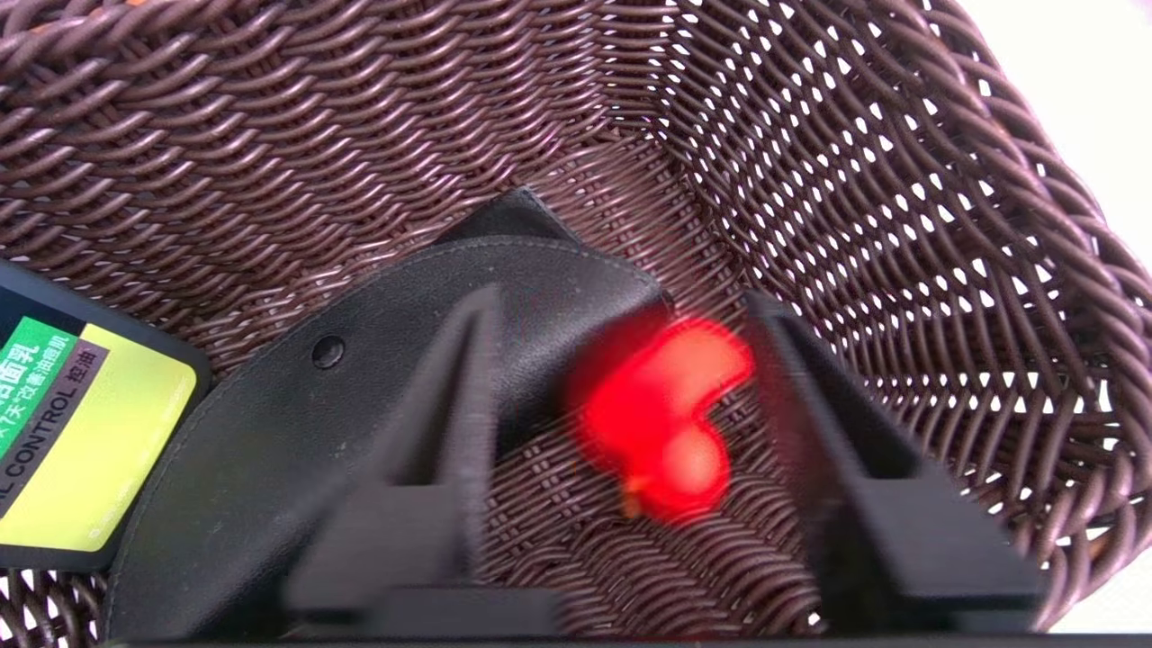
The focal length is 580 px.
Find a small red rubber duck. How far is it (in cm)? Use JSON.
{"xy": [661, 418], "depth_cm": 16.5}
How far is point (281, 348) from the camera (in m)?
0.164
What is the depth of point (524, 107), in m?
0.197
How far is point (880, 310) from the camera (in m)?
0.167
